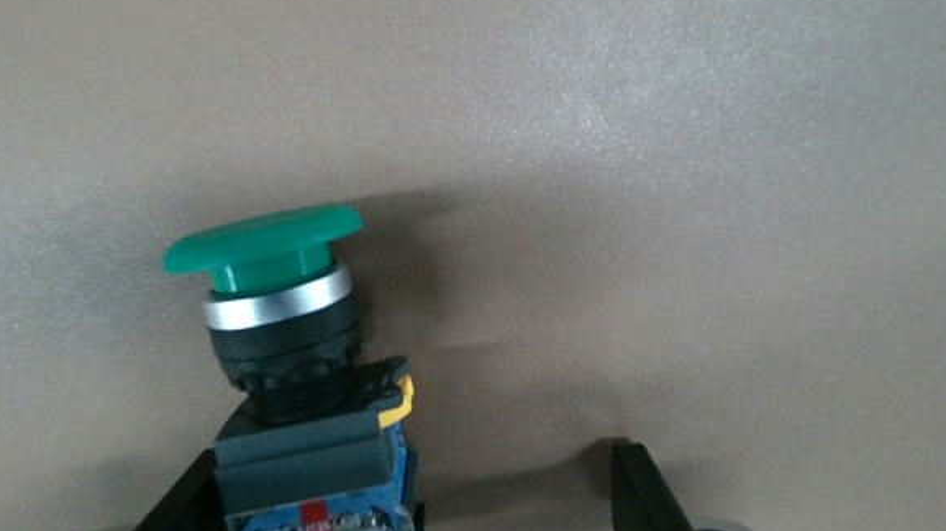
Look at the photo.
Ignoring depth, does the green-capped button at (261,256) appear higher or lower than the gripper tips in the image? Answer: higher
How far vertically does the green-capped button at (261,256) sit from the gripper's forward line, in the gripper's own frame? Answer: 0.058m up
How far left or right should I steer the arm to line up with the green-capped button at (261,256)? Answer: 0.030m to the left
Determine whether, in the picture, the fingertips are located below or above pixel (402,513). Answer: above
